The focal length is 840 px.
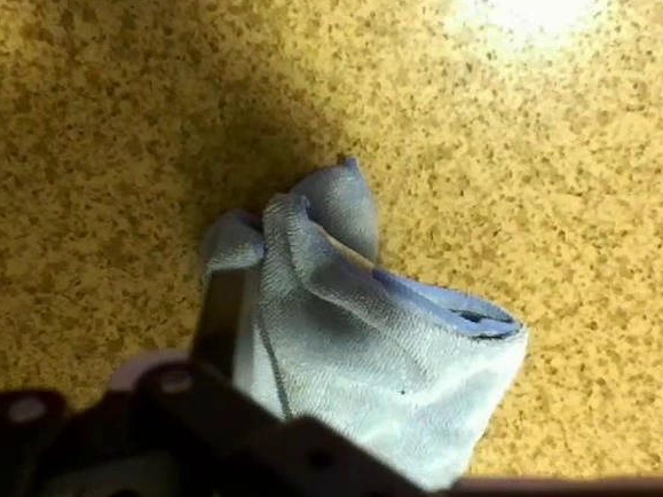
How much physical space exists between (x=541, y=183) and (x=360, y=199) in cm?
9.4

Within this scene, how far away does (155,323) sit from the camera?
44.5cm

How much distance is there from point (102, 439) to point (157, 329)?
340 millimetres

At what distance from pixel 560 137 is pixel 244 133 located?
0.158 meters

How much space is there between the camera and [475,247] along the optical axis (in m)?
0.434

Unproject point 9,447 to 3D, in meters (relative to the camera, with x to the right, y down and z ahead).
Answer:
(-0.038, 0.023, 0.100)

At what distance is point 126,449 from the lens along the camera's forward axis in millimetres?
112

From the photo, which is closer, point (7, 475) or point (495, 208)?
point (7, 475)

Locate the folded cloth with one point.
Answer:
[393, 368]

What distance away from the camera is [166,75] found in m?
0.414

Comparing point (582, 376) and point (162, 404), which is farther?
point (582, 376)

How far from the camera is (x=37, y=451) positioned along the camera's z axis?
0.326 ft

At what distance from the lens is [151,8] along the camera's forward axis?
0.406 meters

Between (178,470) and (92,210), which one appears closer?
(178,470)

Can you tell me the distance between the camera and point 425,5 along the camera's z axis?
405 millimetres

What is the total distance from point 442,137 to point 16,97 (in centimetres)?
21.4

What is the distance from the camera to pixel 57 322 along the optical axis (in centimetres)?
44.5

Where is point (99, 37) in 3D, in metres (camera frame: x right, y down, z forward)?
(-0.114, -0.104, 0.409)
